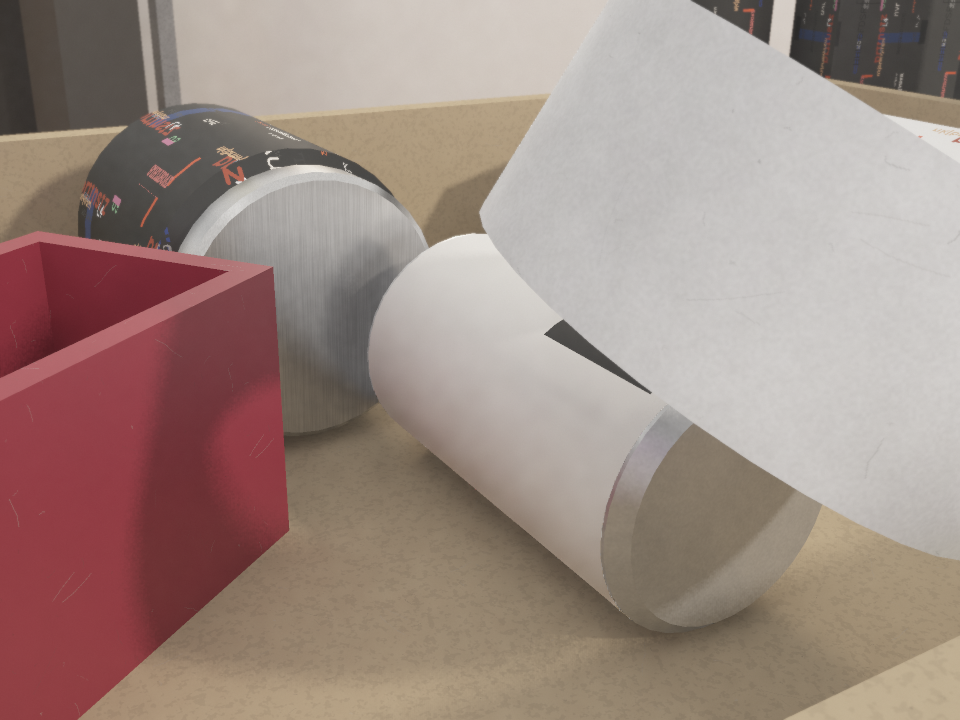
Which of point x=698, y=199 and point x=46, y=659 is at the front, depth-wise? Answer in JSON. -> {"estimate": "point x=698, y=199"}
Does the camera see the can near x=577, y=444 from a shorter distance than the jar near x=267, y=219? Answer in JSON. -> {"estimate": true}
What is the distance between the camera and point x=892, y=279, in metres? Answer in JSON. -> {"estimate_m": 0.142}
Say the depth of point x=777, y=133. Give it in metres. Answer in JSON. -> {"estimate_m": 0.145}
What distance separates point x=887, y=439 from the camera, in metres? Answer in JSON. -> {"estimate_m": 0.150}
